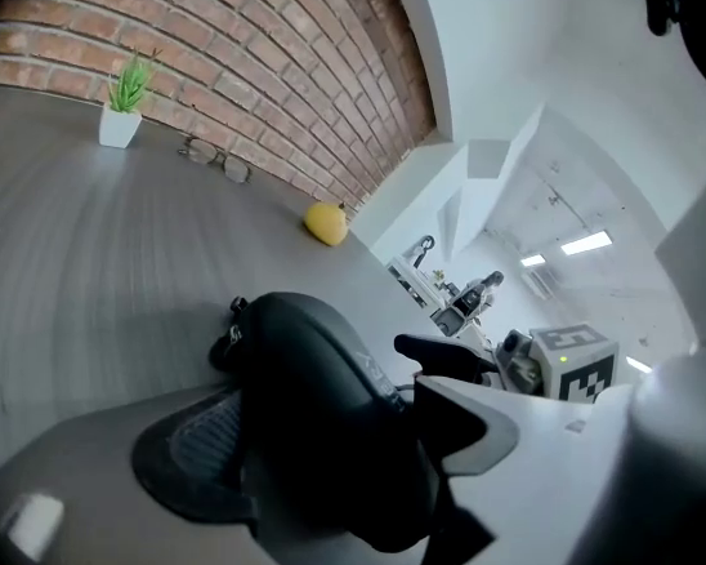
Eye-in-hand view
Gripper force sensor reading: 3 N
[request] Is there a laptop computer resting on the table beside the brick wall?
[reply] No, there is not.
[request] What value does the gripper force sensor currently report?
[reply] 3 N
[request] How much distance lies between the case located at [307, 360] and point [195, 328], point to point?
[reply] 7.3 centimetres
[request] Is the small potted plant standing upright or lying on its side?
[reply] Standing upright
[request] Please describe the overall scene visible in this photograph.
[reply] A wide-angle view shows a grey tabletop beside a red brick wall, with a small potted plant, a pair of glasses and a yellow fruit-like object near the wall. A black case is at the gripper in the foreground. A bright white room with ceiling lights and a person is visible in the background.
